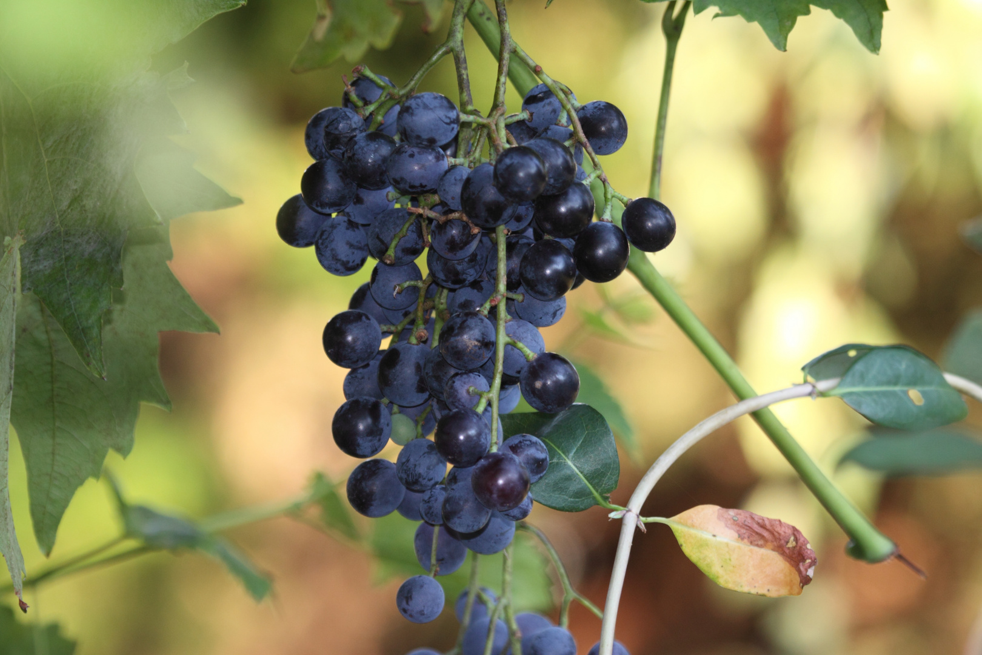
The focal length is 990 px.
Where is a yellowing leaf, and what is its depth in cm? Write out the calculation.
Position in the image: (744, 550)
Edges: (666, 520), (811, 574)
Span in pixels = √((811 − 666)² + (574 − 520)²) = 155 px
True span ≈ 3.2 cm
Depth = focal length × true span ÷ span in pixels = 990 × 3.2 ÷ 155 = 20.4 cm
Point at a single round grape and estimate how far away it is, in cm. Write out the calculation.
Position in the image: (484, 198)
Edges: (474, 168), (493, 227)
Span in pixels = √((493 − 474)² + (227 − 168)²) = 62 px
True span ≈ 1.2 cm
Depth = focal length × true span ÷ span in pixels = 990 × 1.2 ÷ 62 = 19.2 cm
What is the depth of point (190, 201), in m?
0.238
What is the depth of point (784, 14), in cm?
23.0
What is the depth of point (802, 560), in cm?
20.4
